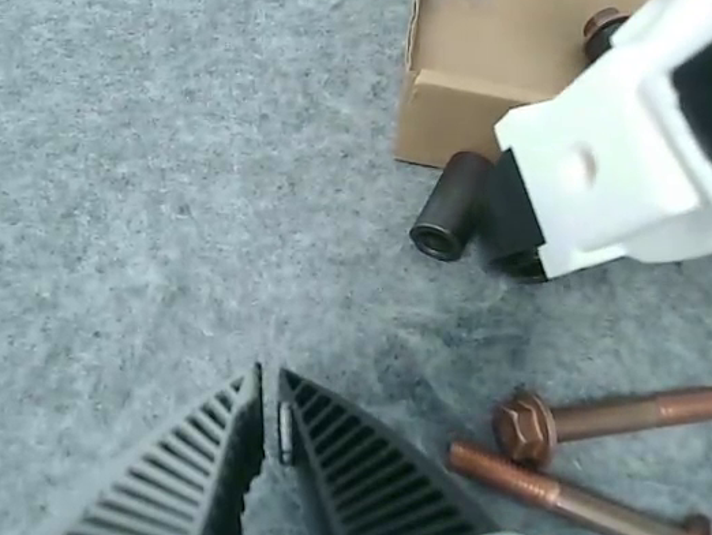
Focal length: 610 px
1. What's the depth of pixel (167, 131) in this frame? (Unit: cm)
approximately 21.2 cm
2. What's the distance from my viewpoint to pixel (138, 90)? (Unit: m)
approximately 0.219 m
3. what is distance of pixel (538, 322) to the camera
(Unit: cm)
approximately 19.4 cm
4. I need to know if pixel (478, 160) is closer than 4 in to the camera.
no
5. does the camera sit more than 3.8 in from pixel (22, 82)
yes
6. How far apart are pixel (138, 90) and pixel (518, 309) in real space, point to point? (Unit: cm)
approximately 15.1 cm
